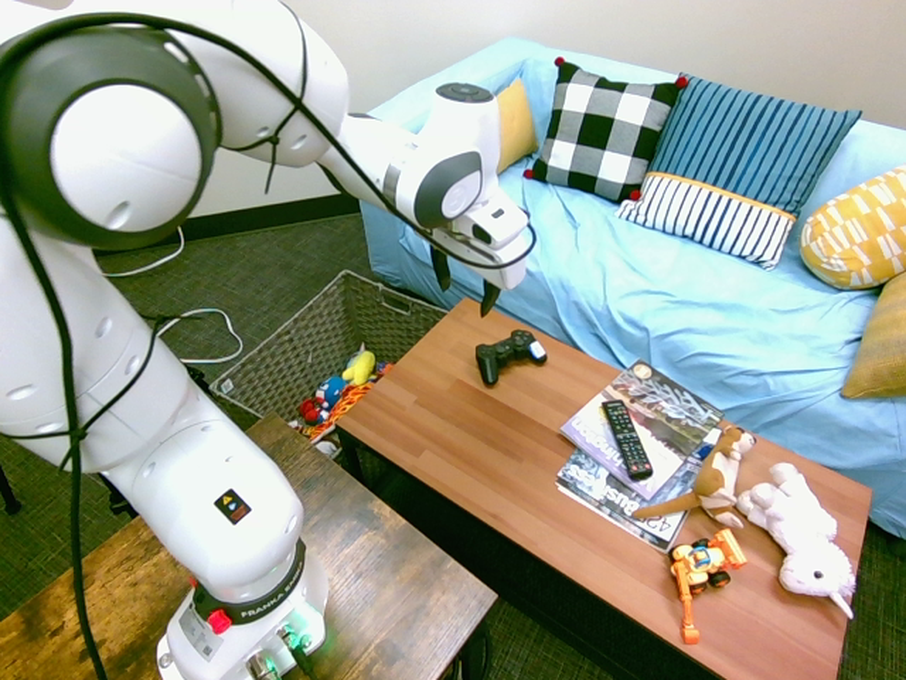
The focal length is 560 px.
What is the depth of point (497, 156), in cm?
68.3
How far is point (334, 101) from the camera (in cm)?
41.4
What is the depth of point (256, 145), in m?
0.421
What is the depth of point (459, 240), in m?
0.794
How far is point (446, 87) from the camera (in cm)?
63.9
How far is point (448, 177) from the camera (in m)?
0.606
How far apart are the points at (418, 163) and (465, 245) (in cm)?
20.2
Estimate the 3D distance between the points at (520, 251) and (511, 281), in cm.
4.3
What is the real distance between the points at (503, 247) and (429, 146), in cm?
17.6
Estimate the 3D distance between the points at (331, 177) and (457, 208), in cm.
16.1
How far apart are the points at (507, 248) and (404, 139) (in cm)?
19.6
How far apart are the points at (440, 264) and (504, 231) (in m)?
0.188
